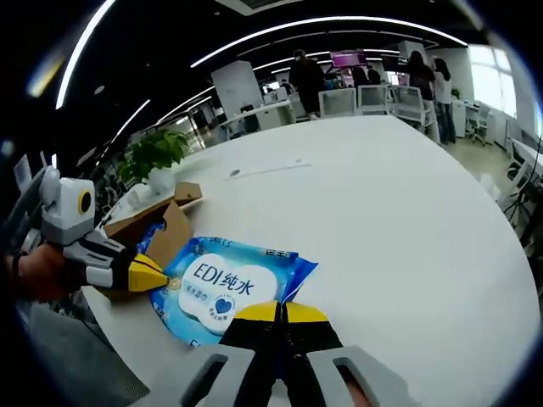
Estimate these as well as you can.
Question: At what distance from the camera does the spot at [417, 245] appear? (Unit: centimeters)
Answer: The depth is 19.1 cm.

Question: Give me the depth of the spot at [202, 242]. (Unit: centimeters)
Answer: It's 19.7 cm away.

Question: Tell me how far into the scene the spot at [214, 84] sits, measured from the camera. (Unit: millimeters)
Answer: 4169 mm from the camera.

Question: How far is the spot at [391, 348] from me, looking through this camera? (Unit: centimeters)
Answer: Approximately 11.4 cm.

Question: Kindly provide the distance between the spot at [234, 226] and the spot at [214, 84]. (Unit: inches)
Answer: Around 235.9 in, point to point.

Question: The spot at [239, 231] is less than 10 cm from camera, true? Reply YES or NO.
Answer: NO.

